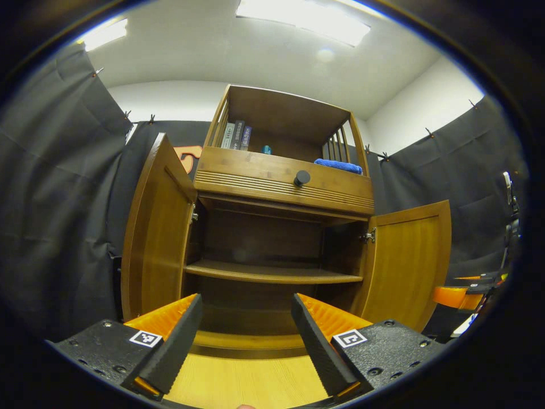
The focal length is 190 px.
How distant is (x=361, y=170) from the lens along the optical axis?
0.574 metres

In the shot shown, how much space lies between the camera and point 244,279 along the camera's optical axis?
1.350ft

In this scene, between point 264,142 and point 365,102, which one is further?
point 365,102

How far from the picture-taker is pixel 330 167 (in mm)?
535

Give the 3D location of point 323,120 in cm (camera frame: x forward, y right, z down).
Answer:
(77.6, 25.9, -46.1)

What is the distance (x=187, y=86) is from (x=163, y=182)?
2402mm

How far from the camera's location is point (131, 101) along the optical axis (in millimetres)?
1421

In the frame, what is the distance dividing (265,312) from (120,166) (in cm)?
126.4

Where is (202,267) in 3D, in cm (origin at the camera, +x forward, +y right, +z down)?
(43.4, -18.2, 19.4)

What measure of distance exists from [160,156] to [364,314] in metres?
0.663

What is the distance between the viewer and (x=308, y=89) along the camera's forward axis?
1809 millimetres

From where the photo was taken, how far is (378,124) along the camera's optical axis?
5.884 feet

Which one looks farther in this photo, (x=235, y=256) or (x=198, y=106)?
(x=198, y=106)

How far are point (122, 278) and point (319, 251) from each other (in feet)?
2.664

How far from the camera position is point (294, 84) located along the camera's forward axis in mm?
1777

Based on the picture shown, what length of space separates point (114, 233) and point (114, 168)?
1.517 feet

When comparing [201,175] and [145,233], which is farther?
[201,175]

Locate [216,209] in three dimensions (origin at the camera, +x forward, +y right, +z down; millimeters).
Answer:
(703, -226, 22)

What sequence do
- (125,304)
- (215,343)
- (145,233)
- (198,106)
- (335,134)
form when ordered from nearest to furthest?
(125,304)
(145,233)
(215,343)
(335,134)
(198,106)

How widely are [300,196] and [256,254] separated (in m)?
0.398

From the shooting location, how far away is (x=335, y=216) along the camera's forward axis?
0.510 m

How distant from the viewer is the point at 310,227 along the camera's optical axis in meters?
0.830

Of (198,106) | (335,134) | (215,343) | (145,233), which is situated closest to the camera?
(145,233)
